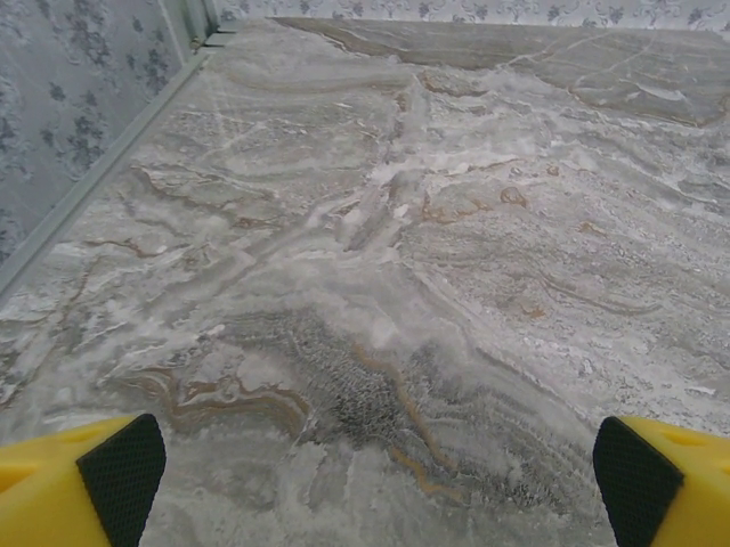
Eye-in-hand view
### How far is pixel (x=143, y=291) from where the picture was taken? Use a full sentence.
From the viewpoint of this photo, pixel (x=143, y=291) is 214 mm away.

### Tell me how far it is between pixel (x=102, y=336) and pixel (x=143, y=291). Use a full sentence.
Measured in 3D, the distance from pixel (x=102, y=336) to pixel (x=143, y=291) is 27 mm.

### Compute the depth of pixel (x=695, y=275) in camera coordinates. Use a full sentence.
In this image, the depth of pixel (x=695, y=275) is roughly 203 mm.

